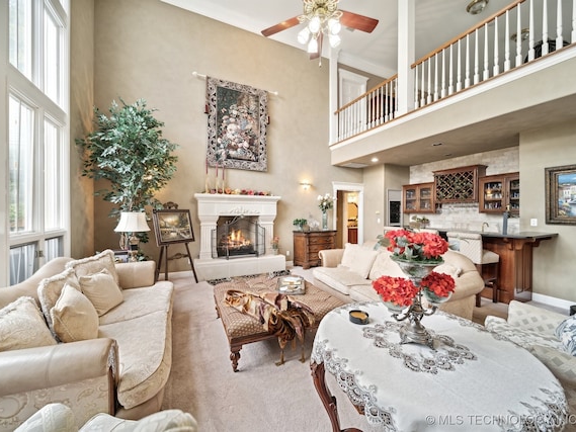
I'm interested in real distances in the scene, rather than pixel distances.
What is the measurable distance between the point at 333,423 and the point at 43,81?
13.3 ft

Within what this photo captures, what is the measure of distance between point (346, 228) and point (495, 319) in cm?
555

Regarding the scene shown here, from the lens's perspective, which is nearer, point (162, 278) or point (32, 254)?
point (32, 254)

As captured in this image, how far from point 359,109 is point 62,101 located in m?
5.18

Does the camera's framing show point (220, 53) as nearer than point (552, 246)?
No

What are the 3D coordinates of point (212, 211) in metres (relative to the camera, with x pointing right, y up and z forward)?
(-1.51, 0.08, 4.62)

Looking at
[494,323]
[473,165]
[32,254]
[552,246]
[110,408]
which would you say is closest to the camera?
[110,408]

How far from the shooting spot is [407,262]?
1070 millimetres

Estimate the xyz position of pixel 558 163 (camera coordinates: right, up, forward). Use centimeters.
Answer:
(379, 74, 328)

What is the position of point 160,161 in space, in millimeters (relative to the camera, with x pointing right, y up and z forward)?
(-1910, 822, 3458)

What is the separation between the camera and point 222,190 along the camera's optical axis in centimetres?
474

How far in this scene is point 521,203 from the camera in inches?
144

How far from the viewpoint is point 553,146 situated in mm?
3316

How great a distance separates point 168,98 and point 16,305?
424 centimetres

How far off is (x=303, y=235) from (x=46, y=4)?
5.01 m

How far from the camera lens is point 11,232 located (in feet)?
6.65

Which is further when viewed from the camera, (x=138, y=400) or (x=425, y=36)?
(x=425, y=36)

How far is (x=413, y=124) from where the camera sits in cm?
393

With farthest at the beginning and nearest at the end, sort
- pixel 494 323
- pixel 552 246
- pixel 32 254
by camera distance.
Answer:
pixel 552 246 → pixel 32 254 → pixel 494 323

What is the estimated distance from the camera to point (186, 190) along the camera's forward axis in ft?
14.9

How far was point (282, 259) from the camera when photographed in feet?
16.8

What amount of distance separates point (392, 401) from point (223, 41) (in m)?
6.17

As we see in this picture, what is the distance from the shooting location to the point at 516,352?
1.07m
